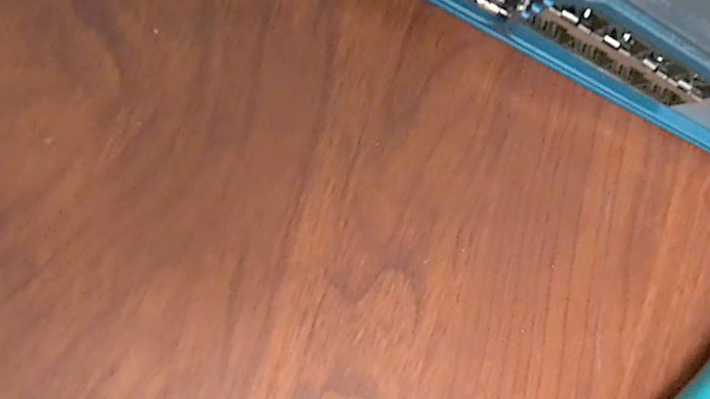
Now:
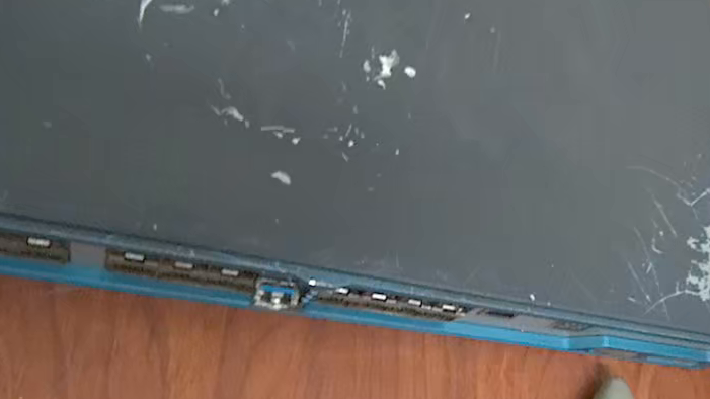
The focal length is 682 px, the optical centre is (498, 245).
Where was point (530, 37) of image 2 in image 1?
out of view
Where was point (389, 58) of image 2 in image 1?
out of view
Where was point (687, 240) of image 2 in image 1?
out of view
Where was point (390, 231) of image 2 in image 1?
out of view
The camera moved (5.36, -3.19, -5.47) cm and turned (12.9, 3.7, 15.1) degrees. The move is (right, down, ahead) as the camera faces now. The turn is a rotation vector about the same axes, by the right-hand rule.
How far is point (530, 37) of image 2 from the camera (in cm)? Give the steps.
Same point in image 1: out of view, so can't triangulate
Depth by eye ~ 29.4 cm
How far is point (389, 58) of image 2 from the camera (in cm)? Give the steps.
Same point in image 1: out of view, so can't triangulate
Depth by eye ~ 25.7 cm
